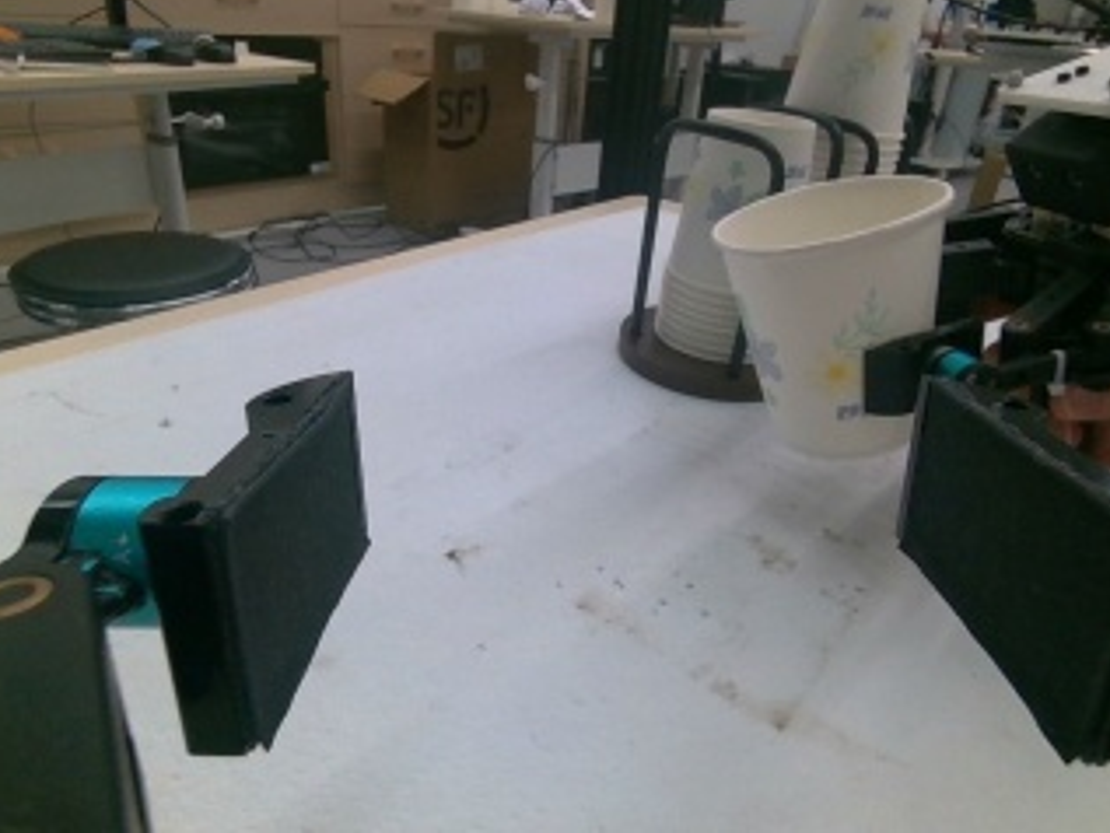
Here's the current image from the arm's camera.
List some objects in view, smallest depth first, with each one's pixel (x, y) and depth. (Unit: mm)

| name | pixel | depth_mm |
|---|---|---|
| black metal cup holder | [639, 344] | 416 |
| black round stool | [85, 281] | 1018 |
| brown cardboard box | [456, 155] | 2695 |

